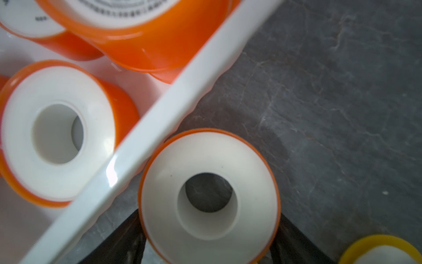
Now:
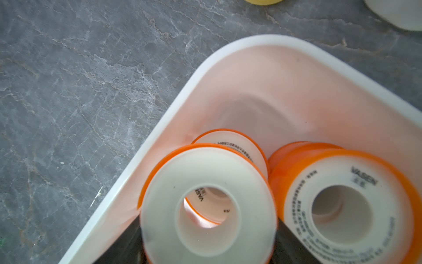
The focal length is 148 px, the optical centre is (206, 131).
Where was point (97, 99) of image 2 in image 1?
out of view
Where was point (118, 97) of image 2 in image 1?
out of view
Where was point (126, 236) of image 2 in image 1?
on the gripper
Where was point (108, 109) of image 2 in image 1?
out of view
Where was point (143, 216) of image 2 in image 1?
moved
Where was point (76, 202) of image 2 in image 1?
out of view
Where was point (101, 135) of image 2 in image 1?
out of view
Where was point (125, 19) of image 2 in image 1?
out of view
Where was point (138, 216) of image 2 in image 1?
moved
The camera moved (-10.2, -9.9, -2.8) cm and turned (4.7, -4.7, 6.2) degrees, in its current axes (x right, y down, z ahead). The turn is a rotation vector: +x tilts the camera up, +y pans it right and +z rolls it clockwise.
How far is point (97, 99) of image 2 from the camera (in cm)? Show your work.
Same point in image 1: out of view, so can't triangulate
Estimated depth: about 17.4 cm
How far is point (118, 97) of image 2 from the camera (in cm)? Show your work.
Same point in image 1: out of view, so can't triangulate
Estimated depth: about 17.0 cm
